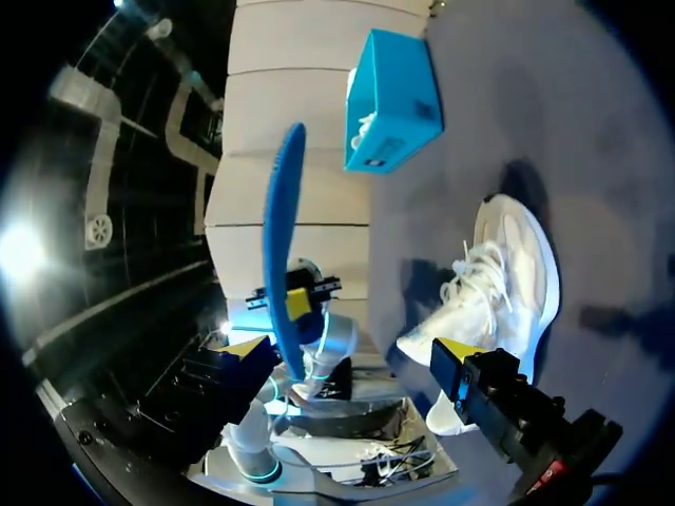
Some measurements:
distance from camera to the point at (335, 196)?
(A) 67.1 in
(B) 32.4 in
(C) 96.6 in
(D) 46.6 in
A

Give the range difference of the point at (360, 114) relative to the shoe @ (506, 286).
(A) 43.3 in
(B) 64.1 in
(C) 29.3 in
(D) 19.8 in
D

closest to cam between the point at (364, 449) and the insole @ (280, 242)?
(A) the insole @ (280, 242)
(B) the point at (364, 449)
A

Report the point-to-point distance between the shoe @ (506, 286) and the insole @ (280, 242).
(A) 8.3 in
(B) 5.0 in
A

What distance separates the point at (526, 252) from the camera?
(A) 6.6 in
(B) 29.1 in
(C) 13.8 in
A

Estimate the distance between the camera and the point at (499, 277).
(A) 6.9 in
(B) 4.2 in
A

